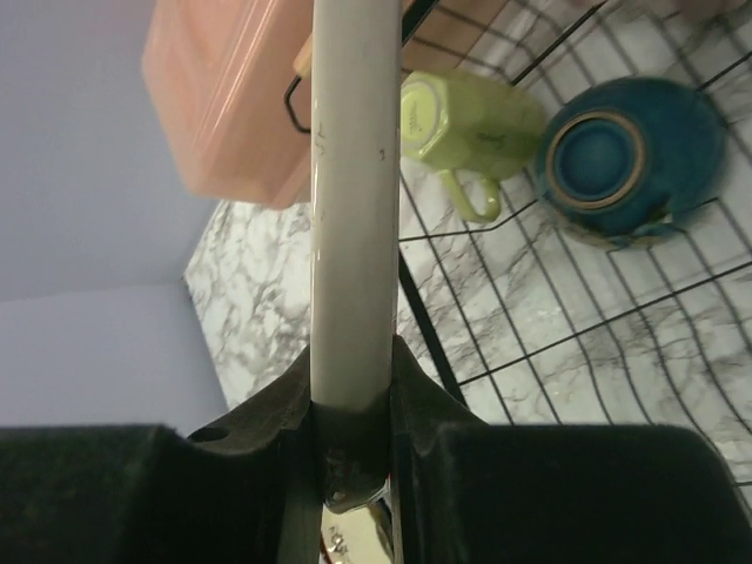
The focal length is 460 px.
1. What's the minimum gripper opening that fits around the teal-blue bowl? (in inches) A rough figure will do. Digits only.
4
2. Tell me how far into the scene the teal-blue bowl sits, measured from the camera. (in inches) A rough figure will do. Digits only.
11
